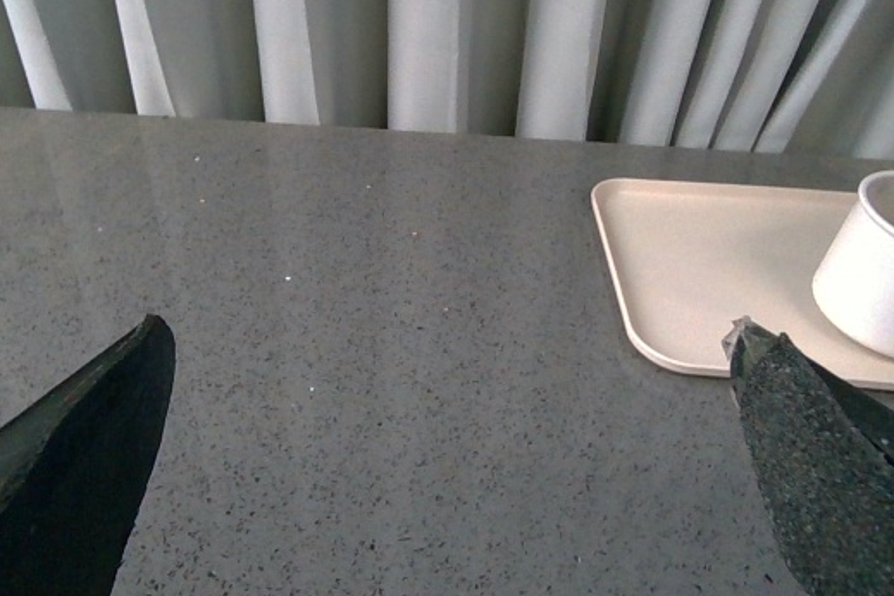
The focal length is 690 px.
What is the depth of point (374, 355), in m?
0.423
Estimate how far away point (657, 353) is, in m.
0.414
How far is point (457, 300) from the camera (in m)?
0.470
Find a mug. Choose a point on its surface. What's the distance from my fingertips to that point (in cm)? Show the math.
Where the fingertips would meet: pixel (444, 343), depth ≈ 10.2 cm
Mug: pixel (874, 286), depth ≈ 40.3 cm
Ahead = object depth − fingertip depth = 40.3 − 10.2 = 30.1 cm
Right of the fingertips ≈ 28.1 cm
Down from the fingertips ≈ 3.1 cm
Distance = √(ahead² + right² + down²) = √(30.1² + 28.1² + 3.1²) = 41.3 cm
